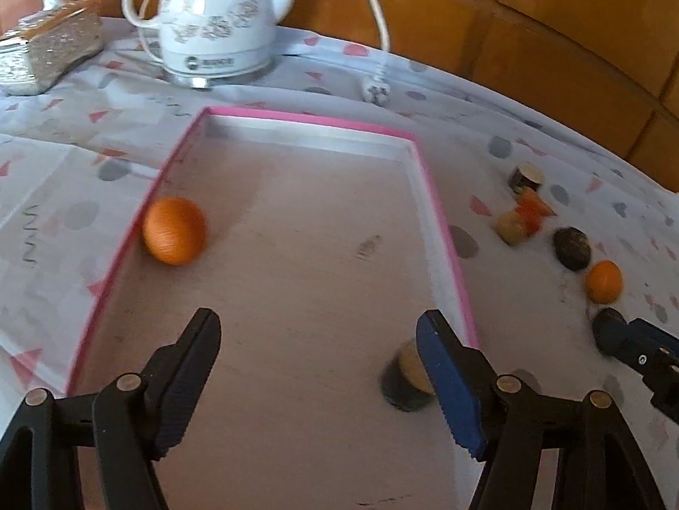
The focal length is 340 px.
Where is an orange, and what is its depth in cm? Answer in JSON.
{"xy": [173, 230], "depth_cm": 17.6}
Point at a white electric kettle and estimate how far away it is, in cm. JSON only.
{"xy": [214, 10], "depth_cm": 31.0}
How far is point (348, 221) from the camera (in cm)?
24.4
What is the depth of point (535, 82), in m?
0.434
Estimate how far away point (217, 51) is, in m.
0.343
